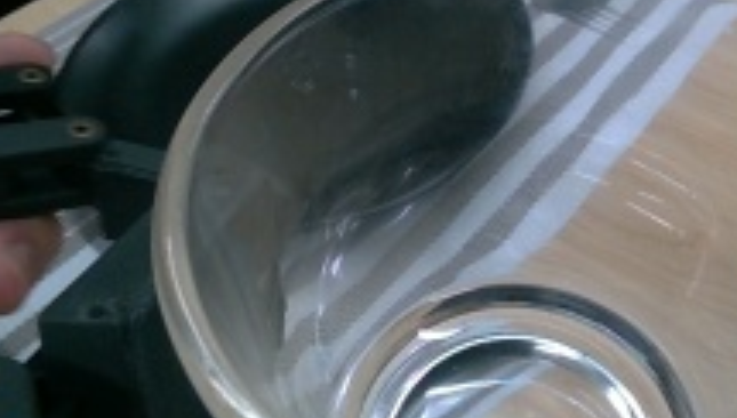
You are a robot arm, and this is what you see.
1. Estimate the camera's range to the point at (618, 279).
11.3 centimetres
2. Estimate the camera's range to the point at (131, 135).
34.3 centimetres
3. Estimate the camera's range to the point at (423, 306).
12.2 centimetres
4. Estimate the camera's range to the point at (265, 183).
8.8 centimetres
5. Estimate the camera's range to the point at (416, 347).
12.2 centimetres
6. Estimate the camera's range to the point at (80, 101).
34.6 centimetres
